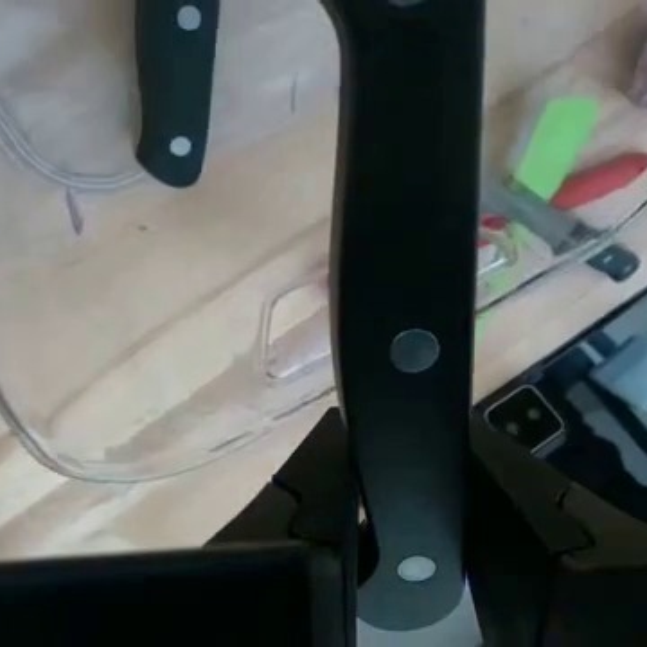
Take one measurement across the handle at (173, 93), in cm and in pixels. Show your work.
Actual size ≈ 1.9 cm
Edges: (141, 93), (211, 93)
Apparent size = 211 − 141 = 70 px
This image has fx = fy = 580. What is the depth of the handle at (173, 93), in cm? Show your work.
Distance from the camera = focal length × actual size / apparent size = 580 × 1.9 / 70 = 15.7 cm
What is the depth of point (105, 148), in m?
0.18
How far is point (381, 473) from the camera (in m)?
0.07
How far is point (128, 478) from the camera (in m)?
0.29
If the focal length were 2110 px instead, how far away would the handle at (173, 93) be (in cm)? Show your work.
Distance from the camera = focal length × actual size / apparent size = 2110 × 1.9 / 70 = 57.3 cm
